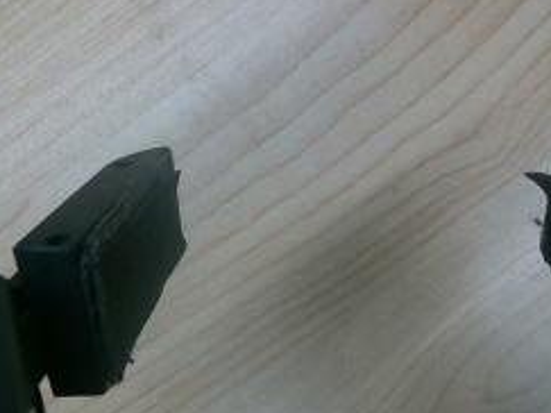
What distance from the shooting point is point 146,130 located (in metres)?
0.16

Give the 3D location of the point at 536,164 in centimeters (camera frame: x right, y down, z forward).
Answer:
(7.9, -1.3, 14.0)

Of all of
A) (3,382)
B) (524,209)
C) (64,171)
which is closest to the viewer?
(3,382)

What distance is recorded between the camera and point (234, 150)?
0.15 m

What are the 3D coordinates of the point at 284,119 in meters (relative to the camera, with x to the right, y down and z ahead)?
(0.003, -0.027, 0.153)

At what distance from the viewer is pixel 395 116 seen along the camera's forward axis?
148mm

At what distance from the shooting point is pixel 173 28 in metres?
0.16

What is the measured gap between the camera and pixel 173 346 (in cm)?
15.4

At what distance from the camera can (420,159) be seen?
146 millimetres

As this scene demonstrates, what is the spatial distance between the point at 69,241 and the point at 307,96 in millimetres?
96

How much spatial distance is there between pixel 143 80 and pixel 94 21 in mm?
27

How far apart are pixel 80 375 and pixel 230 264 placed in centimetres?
7.5

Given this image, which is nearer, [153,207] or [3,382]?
[3,382]

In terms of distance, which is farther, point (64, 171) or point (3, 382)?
point (64, 171)

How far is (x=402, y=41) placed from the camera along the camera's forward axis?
5.87 inches

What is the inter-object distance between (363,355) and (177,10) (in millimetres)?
123

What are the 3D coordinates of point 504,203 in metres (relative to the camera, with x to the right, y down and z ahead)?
(0.069, -0.001, 0.141)

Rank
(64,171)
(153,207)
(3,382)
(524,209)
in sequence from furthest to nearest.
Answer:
(64,171) → (524,209) → (153,207) → (3,382)

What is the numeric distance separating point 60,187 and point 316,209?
0.08m

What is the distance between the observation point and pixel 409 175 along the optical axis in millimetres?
146

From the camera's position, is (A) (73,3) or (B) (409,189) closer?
(B) (409,189)

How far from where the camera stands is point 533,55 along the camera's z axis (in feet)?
0.47

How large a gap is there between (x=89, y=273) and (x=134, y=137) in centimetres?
9.3
